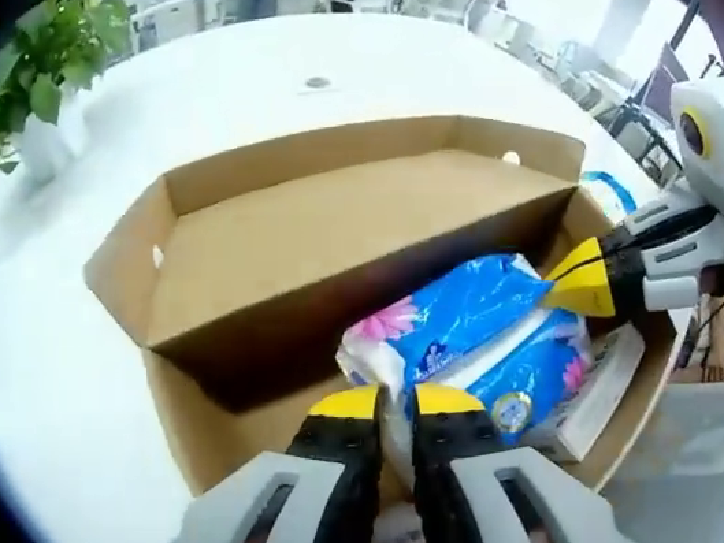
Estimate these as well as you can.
Between point (481,467) and point (585,304), the nearer to the camera turns out to be point (481,467).
The z-distance from the camera to point (312,64) is 40 centimetres.
Point (300,231) appears at a camera distance of 15 centimetres.
The straight-line distance between point (448,104) and point (585,304) is 37 centimetres.
The distance from the camera to point (438,394) is 9 centimetres.
Point (448,104) sits 37 centimetres from the camera.
